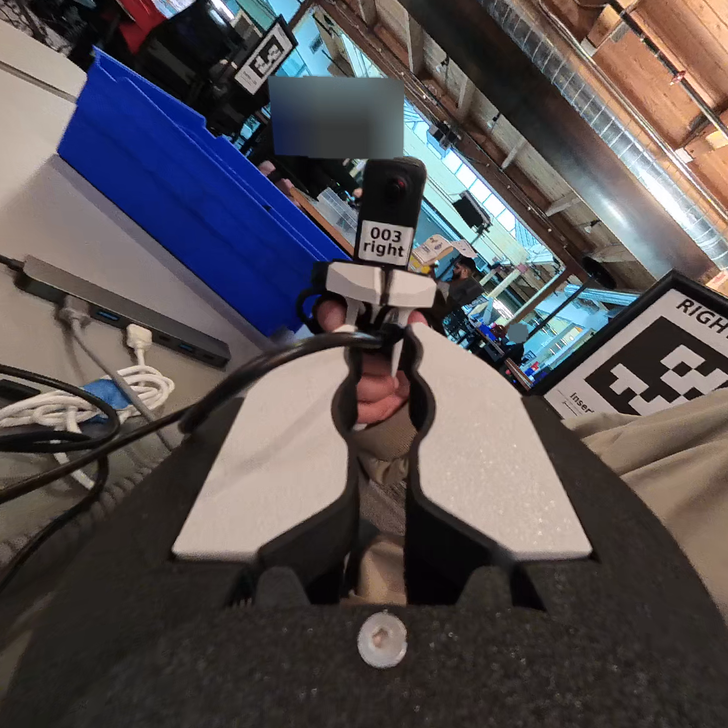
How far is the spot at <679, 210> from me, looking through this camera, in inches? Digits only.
125.8
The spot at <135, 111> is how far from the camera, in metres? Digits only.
0.378
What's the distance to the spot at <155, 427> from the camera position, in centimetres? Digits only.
18.9
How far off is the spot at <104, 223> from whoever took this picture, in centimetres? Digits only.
37.4
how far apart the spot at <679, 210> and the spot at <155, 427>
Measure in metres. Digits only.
4.280
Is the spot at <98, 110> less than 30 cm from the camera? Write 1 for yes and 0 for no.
0
